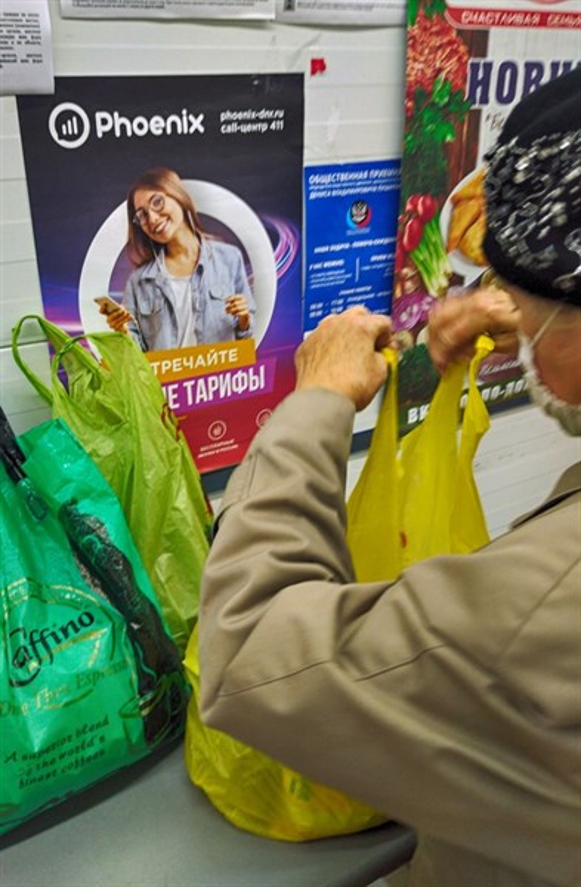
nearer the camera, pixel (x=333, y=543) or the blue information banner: pixel (x=333, y=543)
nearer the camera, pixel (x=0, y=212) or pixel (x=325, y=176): pixel (x=0, y=212)
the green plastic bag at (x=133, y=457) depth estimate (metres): 1.38
